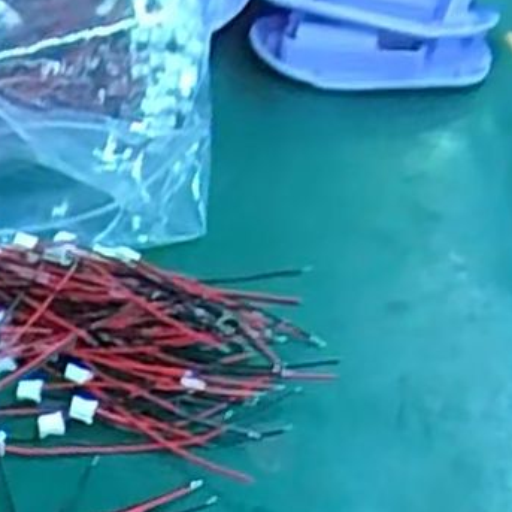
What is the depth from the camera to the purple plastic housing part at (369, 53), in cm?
45.2
